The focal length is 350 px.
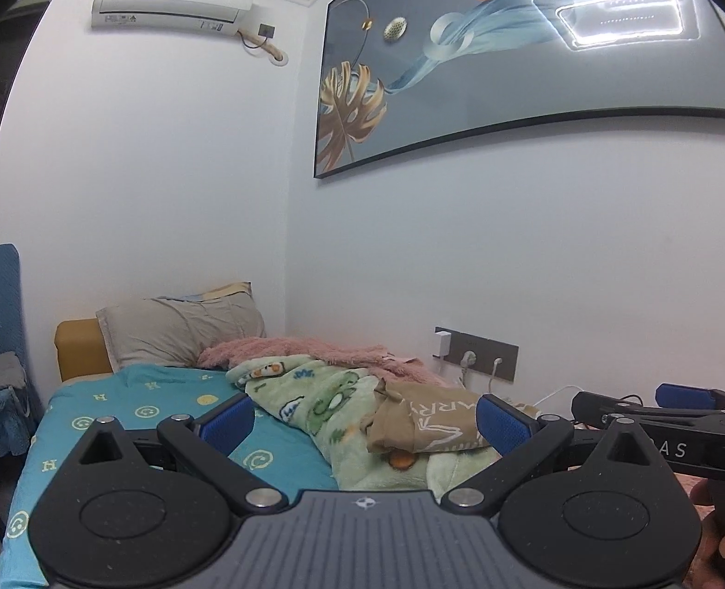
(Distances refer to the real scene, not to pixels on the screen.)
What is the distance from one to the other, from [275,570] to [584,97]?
2.657 ft

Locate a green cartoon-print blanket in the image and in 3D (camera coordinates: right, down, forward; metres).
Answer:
[316,399], at (-0.110, 0.251, 0.798)

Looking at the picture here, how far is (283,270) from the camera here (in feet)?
5.494

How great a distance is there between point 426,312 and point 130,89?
5.225ft

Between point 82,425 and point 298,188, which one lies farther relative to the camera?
point 298,188

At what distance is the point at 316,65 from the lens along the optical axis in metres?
1.417

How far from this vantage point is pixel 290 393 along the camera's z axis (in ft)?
2.907

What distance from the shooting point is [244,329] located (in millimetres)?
1372

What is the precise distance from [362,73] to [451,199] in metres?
0.669

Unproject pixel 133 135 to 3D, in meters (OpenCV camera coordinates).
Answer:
(-1.006, -0.720, 1.161)

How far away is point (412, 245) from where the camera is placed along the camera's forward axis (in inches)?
38.86

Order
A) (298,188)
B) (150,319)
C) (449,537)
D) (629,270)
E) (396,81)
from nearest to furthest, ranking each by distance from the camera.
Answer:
(449,537)
(629,270)
(396,81)
(150,319)
(298,188)

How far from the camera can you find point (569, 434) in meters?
0.078

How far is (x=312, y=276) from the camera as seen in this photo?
1471mm

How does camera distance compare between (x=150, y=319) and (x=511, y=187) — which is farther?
(x=150, y=319)

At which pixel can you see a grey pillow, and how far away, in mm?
(177,334), 1180 mm

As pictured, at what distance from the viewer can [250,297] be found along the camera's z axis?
1497 millimetres

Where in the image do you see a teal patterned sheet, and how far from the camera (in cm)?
(146, 408), 81.2 cm

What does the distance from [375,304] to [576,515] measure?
3.571ft

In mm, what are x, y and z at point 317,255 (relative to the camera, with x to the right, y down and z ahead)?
(-188, -164, 1424)

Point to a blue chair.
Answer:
(7, 306)
